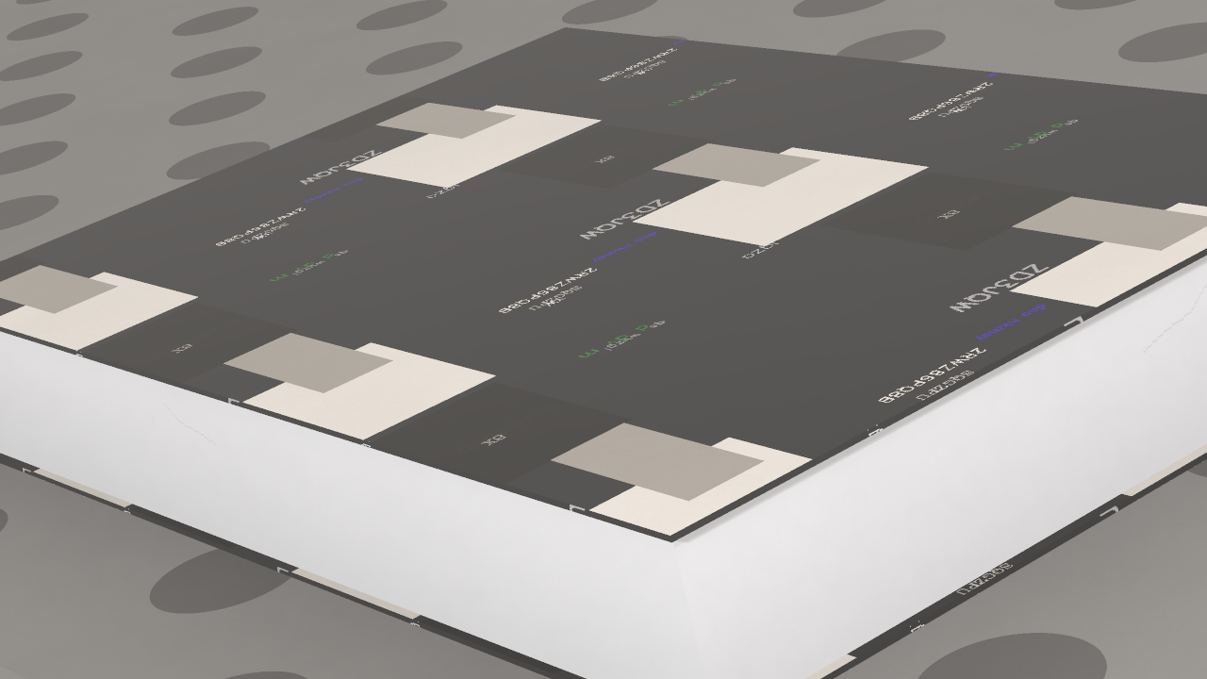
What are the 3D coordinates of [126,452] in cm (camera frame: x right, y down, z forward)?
(-8.0, 1.9, 51.7)

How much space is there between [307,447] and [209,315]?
61 millimetres

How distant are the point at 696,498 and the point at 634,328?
0.07 metres

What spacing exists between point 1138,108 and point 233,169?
0.608 feet

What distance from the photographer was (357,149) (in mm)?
592

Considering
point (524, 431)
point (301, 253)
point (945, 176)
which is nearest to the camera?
point (524, 431)

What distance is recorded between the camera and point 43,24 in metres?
0.92

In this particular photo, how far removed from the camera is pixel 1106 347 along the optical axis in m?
0.43

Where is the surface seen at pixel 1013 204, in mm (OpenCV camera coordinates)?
(63, -21, 475)

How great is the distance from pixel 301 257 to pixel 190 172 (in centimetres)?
19.6

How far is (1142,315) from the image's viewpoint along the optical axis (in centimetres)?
43.5

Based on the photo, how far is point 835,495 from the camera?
40.5cm

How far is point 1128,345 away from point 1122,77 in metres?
0.20

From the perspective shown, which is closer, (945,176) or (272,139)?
(945,176)

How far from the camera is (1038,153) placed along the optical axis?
1.625 feet

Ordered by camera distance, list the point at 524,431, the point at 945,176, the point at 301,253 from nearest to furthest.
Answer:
the point at 524,431, the point at 945,176, the point at 301,253

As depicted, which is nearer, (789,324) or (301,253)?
(789,324)

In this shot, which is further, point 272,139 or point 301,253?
point 272,139

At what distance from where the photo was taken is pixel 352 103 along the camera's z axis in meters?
0.75

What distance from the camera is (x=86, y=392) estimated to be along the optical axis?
1.710 ft

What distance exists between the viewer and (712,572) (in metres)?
0.39

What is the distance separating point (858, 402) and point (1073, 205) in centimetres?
7.2

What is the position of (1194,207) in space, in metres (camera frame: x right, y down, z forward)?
(0.087, -0.020, 0.455)
